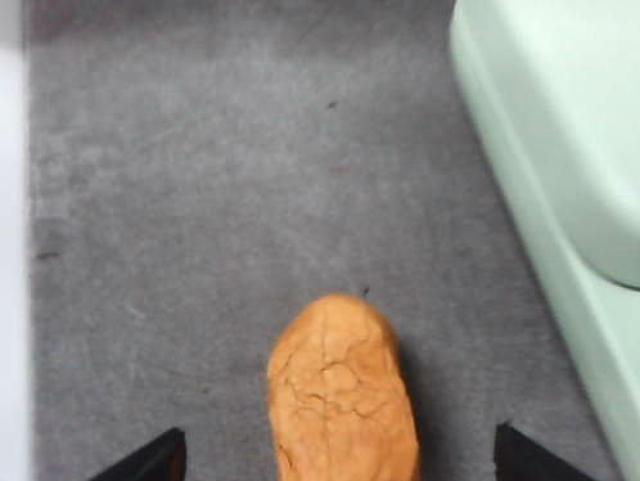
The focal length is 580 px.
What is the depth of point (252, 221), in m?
0.276
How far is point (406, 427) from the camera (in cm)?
19.1
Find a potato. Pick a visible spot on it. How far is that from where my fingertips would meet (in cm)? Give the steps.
Where the fingertips would meet: at (344, 445), depth ≈ 12.3 cm
Potato: at (342, 421), depth ≈ 18.9 cm
Forward = object depth - fingertip depth = 18.9 - 12.3 = 6.6 cm
Right of the fingertips ≈ 0.0 cm
Down from the fingertips ≈ 0.8 cm
Straight-line distance = √(forward² + right² + down²) = √(6.6² + 0.0² + 0.8²) = 6.6 cm
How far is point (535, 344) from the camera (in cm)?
25.2
